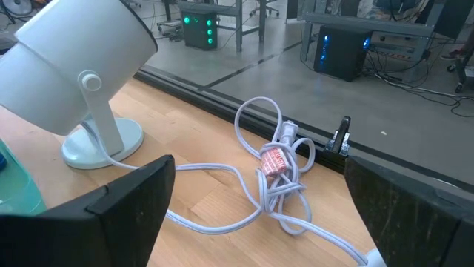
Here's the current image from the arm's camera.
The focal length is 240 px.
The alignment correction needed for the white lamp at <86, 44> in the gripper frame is 16.2 cm to the left and 5.6 cm up.
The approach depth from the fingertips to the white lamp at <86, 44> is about 15.9 cm.
